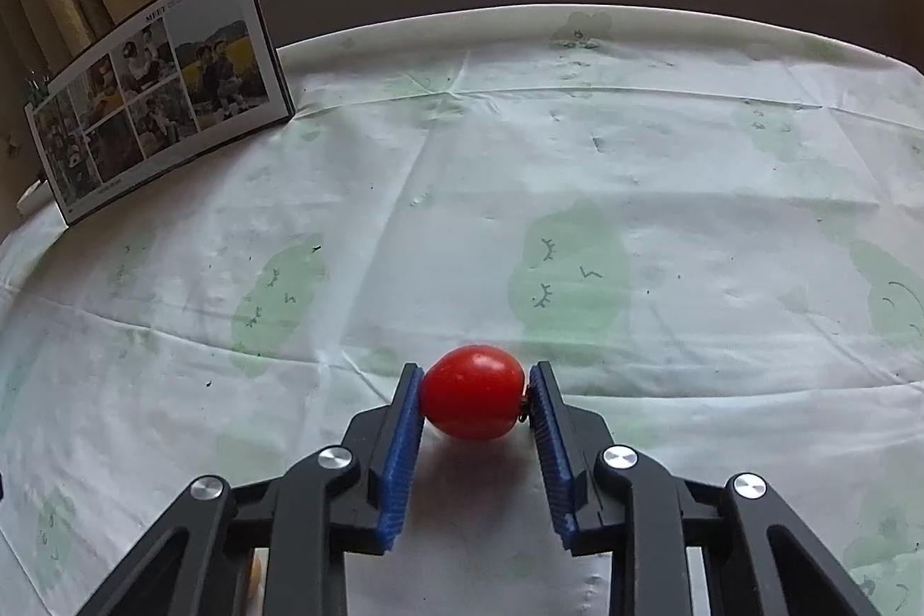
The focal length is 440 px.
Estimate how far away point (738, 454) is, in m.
0.103
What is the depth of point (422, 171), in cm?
21.6
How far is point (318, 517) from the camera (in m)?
0.062
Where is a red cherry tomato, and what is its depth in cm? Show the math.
Location: (471, 393)
Opposite edges: (422, 383), (521, 400)
Apparent span = √((521 − 422)² + (400 − 383)²) = 100 px
Real span ≈ 2.7 cm
Distance from the camera = focal length × real span / apparent span = 440 × 2.7 / 100 = 11.9 cm
